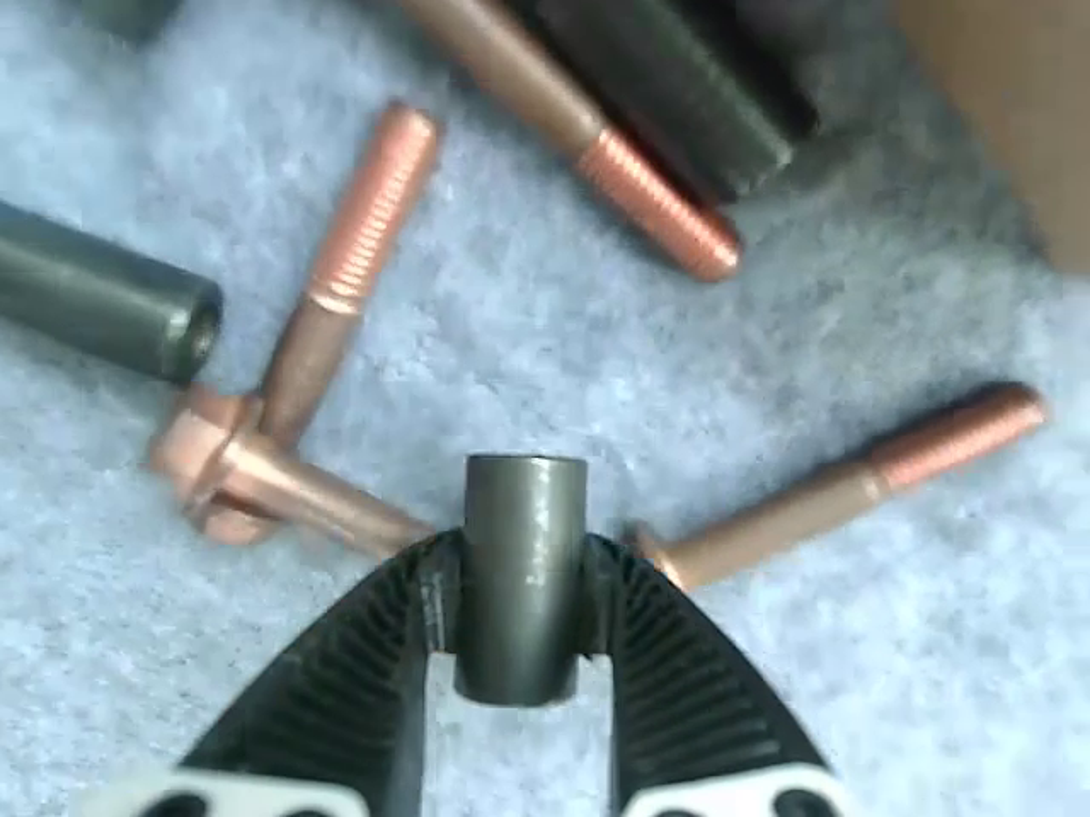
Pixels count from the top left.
Q1. How much is the width of the sleeve @ column 523, row 502, in cm? Digits only.
A1. 1.7

Q2. How long would the sleeve @ column 523, row 502 be if I held it up to a ruler, in cm? Digits only.
A2. 3.7

